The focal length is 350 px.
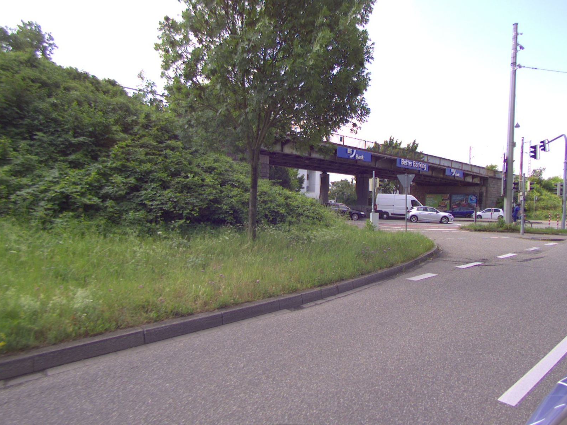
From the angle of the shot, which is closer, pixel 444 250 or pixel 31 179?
pixel 31 179

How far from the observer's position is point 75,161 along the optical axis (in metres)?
11.8

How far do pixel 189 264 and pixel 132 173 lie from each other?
5.66m

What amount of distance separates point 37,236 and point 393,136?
243ft

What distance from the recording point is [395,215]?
34144 millimetres

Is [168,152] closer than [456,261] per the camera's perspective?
No

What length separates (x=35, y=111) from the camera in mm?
12053

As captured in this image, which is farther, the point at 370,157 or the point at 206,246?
the point at 370,157

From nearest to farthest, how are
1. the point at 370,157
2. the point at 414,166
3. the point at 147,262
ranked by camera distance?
the point at 147,262 < the point at 370,157 < the point at 414,166

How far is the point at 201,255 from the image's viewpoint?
813cm

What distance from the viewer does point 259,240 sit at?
970cm

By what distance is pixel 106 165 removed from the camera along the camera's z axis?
11.1m

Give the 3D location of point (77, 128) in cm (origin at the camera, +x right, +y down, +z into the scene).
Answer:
(-714, -282, 1224)

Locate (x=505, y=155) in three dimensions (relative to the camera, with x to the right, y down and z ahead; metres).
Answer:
(13.63, -3.35, 21.37)

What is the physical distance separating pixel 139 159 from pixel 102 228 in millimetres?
4291

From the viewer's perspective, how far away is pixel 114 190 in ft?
35.8

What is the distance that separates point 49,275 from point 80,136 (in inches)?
332

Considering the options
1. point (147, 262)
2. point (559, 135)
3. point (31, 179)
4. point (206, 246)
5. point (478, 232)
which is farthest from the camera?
point (559, 135)

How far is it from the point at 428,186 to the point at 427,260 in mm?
49385

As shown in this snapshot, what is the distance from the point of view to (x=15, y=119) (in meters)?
11.7

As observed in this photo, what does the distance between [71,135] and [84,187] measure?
3.36 metres

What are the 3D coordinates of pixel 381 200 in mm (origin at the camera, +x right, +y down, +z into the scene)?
(9637, -1074, 34406)

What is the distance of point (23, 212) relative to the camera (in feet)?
27.4
